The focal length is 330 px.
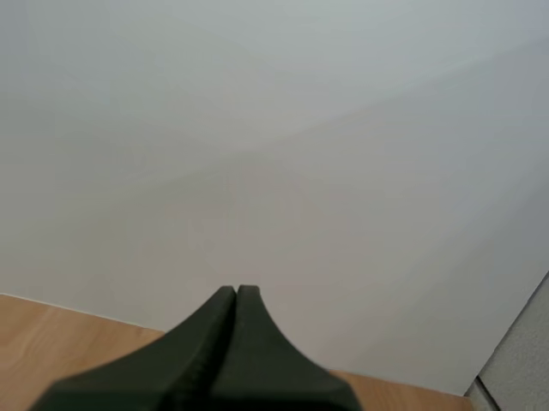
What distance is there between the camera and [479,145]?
0.387 meters

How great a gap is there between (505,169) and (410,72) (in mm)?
172

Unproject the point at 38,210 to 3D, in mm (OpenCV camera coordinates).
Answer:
(-308, 2, 425)

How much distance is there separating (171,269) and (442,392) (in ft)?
1.589

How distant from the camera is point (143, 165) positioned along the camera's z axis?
1.308ft

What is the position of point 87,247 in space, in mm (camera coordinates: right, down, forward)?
(-257, 52, 447)

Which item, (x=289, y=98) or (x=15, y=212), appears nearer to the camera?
(x=289, y=98)

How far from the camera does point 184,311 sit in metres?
0.487

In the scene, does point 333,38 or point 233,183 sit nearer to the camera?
point 333,38

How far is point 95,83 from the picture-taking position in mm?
360

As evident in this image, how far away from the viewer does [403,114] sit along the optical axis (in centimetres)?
37.3

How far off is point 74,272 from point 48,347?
98mm

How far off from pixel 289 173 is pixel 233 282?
0.177m

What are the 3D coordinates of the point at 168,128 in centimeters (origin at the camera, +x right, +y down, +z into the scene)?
(-12.4, -9.2, 38.0)

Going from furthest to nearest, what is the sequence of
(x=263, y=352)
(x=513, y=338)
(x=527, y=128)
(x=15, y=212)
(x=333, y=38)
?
(x=513, y=338), (x=15, y=212), (x=527, y=128), (x=333, y=38), (x=263, y=352)

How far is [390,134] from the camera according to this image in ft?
1.253

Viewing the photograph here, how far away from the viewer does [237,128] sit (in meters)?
0.380

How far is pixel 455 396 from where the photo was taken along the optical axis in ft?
1.799

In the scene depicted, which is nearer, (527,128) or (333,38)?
(333,38)

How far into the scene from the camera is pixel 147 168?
400 millimetres

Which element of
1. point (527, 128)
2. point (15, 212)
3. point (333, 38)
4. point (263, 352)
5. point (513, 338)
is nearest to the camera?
point (263, 352)

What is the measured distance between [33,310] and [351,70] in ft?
1.740

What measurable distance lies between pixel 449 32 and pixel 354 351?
17.60 inches
